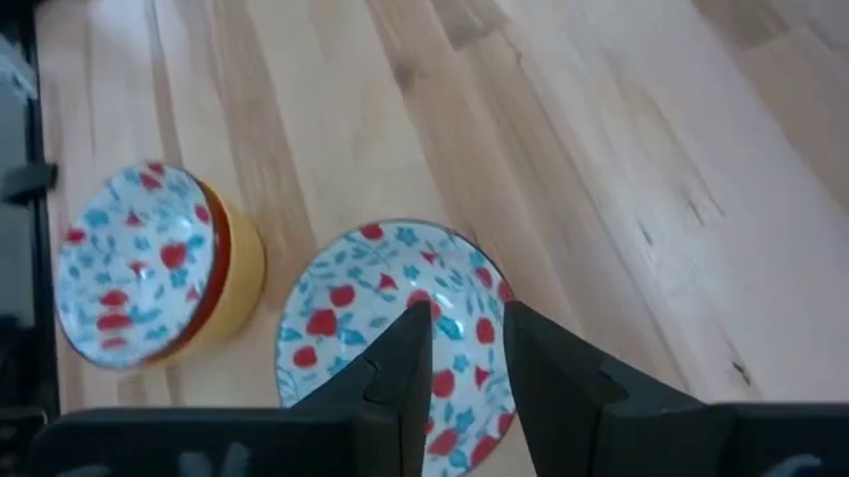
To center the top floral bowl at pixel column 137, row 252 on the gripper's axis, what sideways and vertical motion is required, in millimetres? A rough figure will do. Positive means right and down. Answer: (-208, 54)
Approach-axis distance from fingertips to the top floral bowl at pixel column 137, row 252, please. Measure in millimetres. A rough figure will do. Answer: 175
